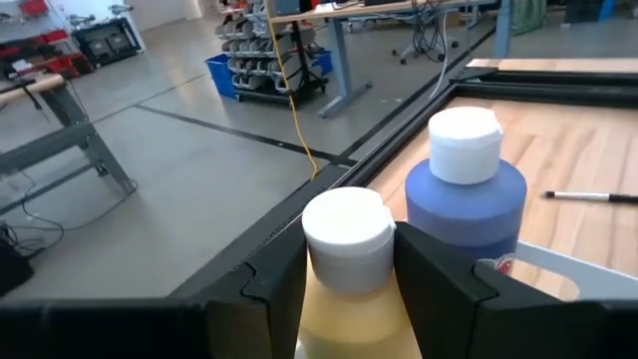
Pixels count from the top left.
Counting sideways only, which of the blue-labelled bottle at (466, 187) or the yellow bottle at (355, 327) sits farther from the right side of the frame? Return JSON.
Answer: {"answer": "the yellow bottle"}
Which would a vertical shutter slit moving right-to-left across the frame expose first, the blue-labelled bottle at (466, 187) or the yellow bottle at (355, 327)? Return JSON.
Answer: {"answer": "the blue-labelled bottle"}
